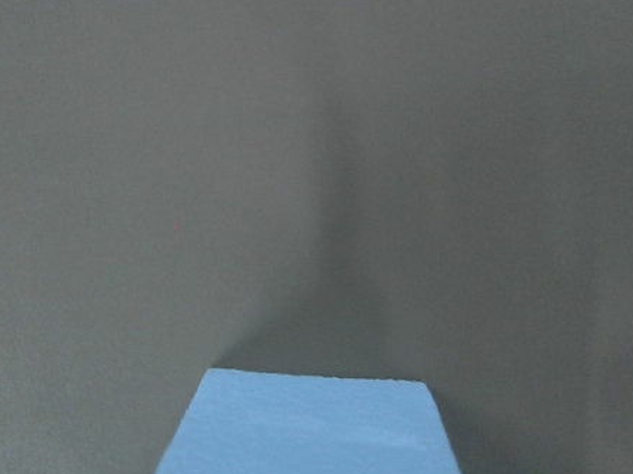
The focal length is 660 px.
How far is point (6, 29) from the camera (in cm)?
18.2
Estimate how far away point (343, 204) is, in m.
0.177
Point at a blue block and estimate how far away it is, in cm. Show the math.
Pixel: (270, 449)
Edge pixels: (169, 447), (449, 447)
Size in pixels = 449 - 169 = 280 px
Real size ≈ 6.0 cm
Distance from the camera = focal length · real size / size in pixels = 660 · 6.0 / 280 = 14.1 cm
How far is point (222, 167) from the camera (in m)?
0.179
